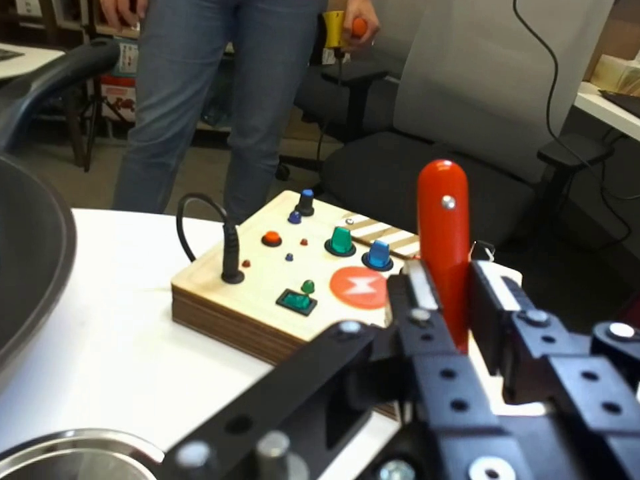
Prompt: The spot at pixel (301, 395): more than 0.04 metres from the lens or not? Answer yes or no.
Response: Yes

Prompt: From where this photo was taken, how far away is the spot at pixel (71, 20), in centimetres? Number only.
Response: 166.3

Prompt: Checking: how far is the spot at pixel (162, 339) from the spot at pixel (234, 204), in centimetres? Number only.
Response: 101.7

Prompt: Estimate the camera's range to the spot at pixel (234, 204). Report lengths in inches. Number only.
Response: 51.0

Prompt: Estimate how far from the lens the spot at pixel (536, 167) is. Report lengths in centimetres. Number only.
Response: 128.3

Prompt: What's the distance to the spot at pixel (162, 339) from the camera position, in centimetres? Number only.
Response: 29.9

